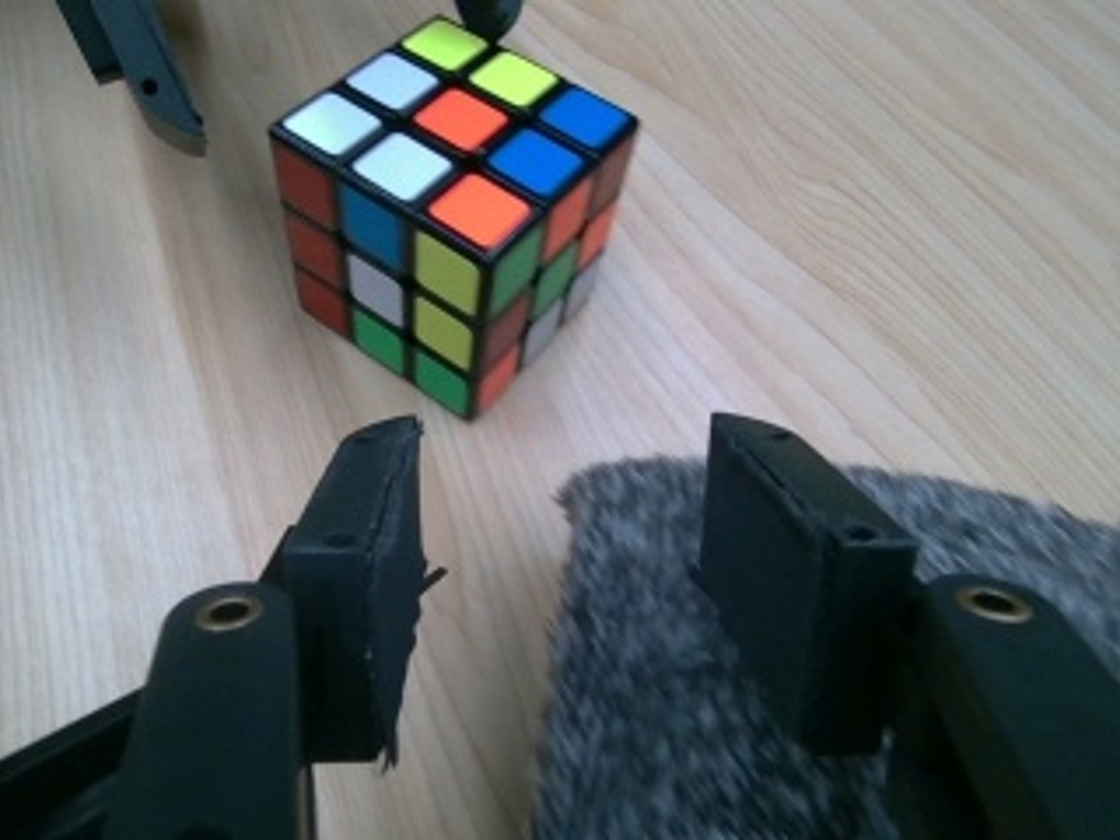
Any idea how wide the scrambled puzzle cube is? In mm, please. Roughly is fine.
Approx. 78 millimeters
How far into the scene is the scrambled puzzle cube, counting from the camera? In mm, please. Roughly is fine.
Approx. 149 millimeters
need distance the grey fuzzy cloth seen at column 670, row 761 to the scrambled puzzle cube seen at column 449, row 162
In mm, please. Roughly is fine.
Approx. 115 millimeters
